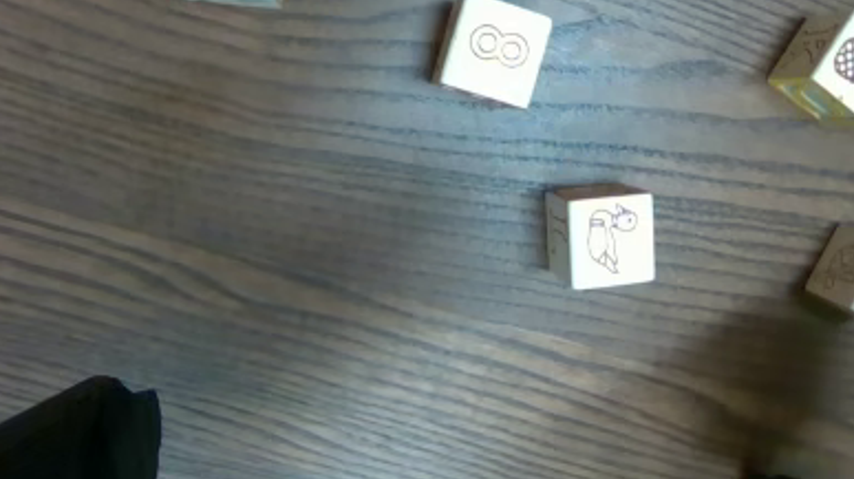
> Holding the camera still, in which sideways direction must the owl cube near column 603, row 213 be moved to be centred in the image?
Left
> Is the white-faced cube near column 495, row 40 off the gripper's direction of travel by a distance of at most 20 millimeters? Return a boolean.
True
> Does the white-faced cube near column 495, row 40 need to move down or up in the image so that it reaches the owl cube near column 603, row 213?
Down
